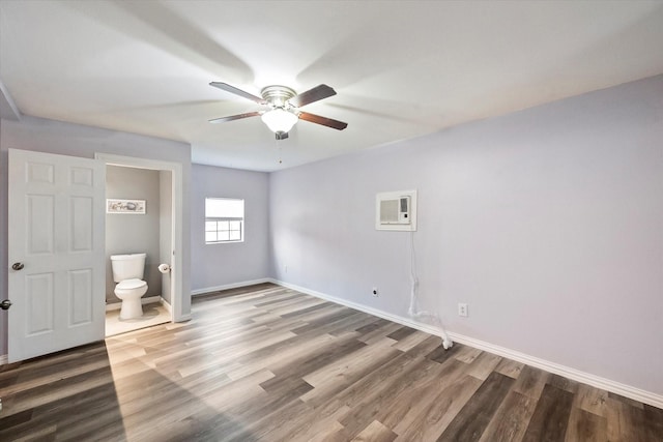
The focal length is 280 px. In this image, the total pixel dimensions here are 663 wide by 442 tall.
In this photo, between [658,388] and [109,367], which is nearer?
[658,388]

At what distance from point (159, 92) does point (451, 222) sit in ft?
9.86

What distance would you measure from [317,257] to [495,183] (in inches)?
115

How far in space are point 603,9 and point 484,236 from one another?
76.0 inches

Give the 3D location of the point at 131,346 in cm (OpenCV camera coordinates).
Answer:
(-210, 131, 291)

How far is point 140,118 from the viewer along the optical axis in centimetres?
271

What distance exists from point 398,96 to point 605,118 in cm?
162

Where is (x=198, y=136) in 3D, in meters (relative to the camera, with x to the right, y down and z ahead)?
(-1.59, -1.02, 3.32)

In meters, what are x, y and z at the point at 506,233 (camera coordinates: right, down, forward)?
(1.69, 0.12, 2.69)

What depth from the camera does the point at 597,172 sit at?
7.27 feet

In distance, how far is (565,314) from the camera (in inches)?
93.1

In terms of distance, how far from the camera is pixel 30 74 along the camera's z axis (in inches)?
73.6

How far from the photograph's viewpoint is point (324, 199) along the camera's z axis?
464 cm

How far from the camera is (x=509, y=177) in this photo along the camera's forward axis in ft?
8.78

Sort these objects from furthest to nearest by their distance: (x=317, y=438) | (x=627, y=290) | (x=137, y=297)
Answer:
(x=137, y=297) → (x=627, y=290) → (x=317, y=438)

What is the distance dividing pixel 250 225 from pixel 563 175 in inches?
193

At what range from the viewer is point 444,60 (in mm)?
1760

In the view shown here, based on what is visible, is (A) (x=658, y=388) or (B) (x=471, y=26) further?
(A) (x=658, y=388)

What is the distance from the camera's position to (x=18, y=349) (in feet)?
8.34

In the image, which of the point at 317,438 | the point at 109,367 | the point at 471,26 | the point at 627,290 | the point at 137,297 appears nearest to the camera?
the point at 471,26

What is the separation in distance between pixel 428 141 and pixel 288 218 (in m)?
3.03

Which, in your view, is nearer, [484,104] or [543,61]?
[543,61]

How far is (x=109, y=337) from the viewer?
10.2ft
